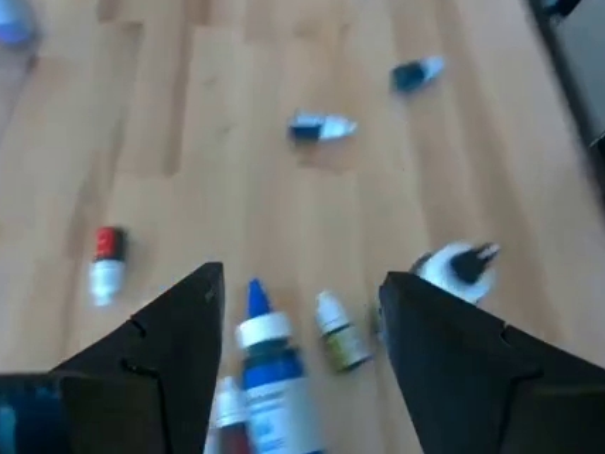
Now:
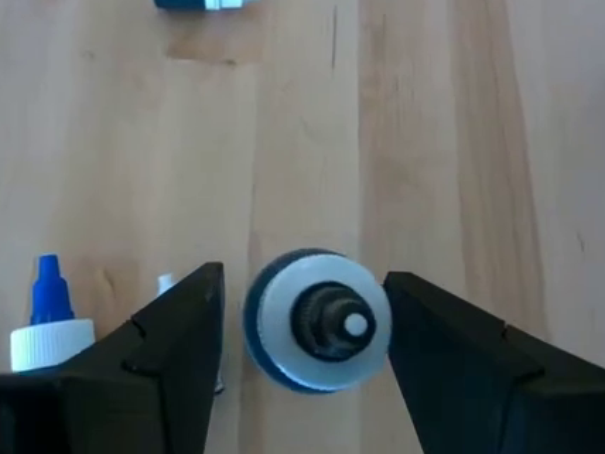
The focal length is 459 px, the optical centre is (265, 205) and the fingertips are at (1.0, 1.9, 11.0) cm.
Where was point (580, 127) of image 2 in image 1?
[554, 204]
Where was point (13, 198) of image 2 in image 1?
[216, 249]
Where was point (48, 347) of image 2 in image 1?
[262, 331]
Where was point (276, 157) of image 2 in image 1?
[373, 224]
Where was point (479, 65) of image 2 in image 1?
[487, 167]
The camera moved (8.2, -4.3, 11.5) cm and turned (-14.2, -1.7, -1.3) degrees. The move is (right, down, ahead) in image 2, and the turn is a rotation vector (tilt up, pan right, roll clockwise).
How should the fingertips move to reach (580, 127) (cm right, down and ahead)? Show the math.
In image 1: (554, 204)
Lens distortion: small
Without the rotation = (554, 204) rotated by (14.2, 1.7, 1.3) degrees = (584, 94)
Parallax in y = 94 - 127 = -33 px
Pixels from centre = 94 - 205 = -111 px
Depth = (focal length × move down - pixels from centre × move ahead) / parallax = (459 × (-4.3) - (-111) × 11.5) / (-33) = (-1973.7 - (-1276.5)) / (-33) = -697.2 / (-33) = 21.1 cm
Right of the camera ≈ 14.6 cm
Down from the camera ≈ -3.6 cm
From the fingertips = (right, down, depth) - fingertips = (14.6, -3.6, 21.1) - (1.0, 1.9, 11.0) = (13.6, -5.5, 10.1) cm
Between the fingers? no
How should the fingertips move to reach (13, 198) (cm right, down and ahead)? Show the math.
In image 1: (216, 249)
Lens distortion: small
Without the rotation = (216, 249) rotated by (14.2, 1.7, 1.3) degrees = (230, 134)
Parallax in x = 230 - 13 = 217 px
Pixels from centre = 230 - 265 = -35 px
Depth = (focal length × move right - pixels from centre × move ahead) / parallax = (459 × 8.2 - (-35) × 11.5) / 217 = (3763.8 - (-402.5)) / 217 = 4166.3 / 217 = 19.2 cm
Right of the camera = (x - centre x) × depth / focal length = (13 - 265) × 19.2 / 459 = -10.5 cm
Down from the camera = (y - centre y) × depth / focal length = (198 - 205) × 19.2 / 459 = -0.3 cm
From the fingertips = (right, down, depth) - fingertips = (-10.5, -0.3, 19.2) - (1.0, 1.9, 11.0) = (-11.5, -2.2, 8.2) cm
Between the fingers? no
